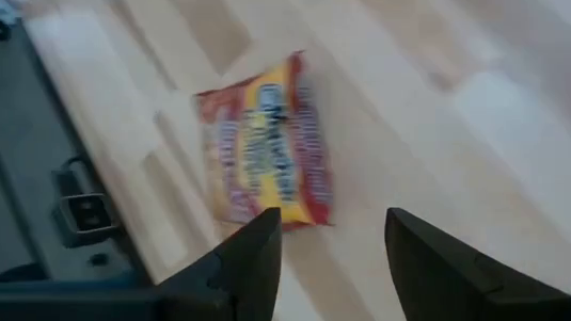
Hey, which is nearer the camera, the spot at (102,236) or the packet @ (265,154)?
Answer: The packet @ (265,154) is closer to the camera.
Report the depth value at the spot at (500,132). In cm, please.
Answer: Its depth is about 22.3 cm.
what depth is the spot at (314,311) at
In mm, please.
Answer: Roughly 279 mm from the viewpoint.
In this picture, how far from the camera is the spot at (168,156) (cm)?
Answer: The depth is 35.3 cm.
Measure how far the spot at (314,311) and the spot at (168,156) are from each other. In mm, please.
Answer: That's roughly 205 mm.
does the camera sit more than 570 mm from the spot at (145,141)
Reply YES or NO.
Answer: NO
